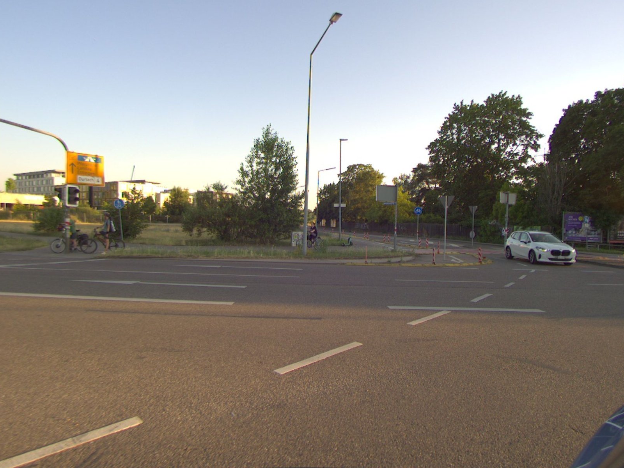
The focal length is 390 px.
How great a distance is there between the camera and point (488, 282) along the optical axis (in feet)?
36.9

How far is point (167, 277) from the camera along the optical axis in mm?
10603

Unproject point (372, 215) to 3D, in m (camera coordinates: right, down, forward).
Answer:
(10.98, -3.33, 71.02)

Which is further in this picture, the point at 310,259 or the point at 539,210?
the point at 539,210

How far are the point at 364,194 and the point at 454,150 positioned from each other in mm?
20030

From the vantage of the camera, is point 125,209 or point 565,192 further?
point 565,192

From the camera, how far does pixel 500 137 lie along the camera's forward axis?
53967 mm

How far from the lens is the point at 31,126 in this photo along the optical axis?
16.6 meters

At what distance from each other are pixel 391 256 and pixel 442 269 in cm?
531

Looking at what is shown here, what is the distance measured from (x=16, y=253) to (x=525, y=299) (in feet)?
68.0

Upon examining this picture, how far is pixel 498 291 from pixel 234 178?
1915cm

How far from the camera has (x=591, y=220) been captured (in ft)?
108

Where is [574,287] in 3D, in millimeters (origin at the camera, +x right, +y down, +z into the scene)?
(7105, 1383, 10622)

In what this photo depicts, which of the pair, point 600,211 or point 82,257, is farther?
point 600,211

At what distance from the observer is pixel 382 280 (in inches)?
433

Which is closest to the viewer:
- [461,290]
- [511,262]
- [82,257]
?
[461,290]

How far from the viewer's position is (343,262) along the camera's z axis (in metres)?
16.3

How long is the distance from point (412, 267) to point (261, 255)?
660 cm

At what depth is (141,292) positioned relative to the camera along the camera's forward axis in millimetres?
8339

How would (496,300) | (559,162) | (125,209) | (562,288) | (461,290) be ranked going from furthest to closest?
1. (559,162)
2. (125,209)
3. (562,288)
4. (461,290)
5. (496,300)

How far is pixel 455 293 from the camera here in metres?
9.09

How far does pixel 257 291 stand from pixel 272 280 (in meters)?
1.75

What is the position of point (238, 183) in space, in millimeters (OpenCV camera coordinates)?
(-4805, -3190, 25275)
